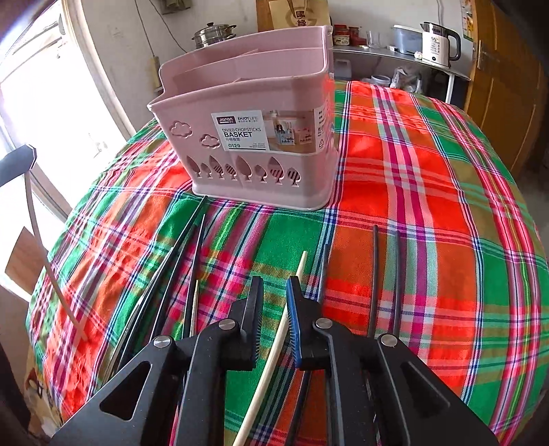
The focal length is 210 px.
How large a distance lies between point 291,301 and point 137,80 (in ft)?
4.948

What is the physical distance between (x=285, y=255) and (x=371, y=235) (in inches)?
2.66

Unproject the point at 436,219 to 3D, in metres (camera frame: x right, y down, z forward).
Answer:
(0.141, -0.009, 0.141)

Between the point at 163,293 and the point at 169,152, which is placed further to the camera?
the point at 169,152

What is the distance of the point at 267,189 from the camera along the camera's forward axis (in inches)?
7.01

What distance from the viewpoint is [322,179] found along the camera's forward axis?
16.3cm

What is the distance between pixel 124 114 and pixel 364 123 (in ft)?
4.464

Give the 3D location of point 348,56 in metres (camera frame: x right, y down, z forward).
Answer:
(0.472, -1.080, 0.915)

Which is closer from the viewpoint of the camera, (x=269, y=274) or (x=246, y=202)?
(x=269, y=274)

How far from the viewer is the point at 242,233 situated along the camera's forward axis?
0.567 ft

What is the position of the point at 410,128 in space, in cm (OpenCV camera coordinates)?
(19.9, -14.7, 23.0)

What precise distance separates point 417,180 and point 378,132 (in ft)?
0.308

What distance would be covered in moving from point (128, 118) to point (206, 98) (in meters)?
1.333

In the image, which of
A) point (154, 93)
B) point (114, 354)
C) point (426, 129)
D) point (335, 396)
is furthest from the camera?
point (154, 93)

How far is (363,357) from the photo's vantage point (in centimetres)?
6.2

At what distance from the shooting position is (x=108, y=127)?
3.132 feet

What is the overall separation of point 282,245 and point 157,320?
11.8cm

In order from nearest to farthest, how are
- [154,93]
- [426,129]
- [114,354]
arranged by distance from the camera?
1. [114,354]
2. [426,129]
3. [154,93]

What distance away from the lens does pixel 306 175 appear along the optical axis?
0.497 feet

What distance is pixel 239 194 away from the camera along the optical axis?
0.635 ft

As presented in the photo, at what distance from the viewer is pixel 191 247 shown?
175 millimetres

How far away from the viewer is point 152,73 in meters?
0.932

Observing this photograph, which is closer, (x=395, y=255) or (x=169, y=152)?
(x=395, y=255)
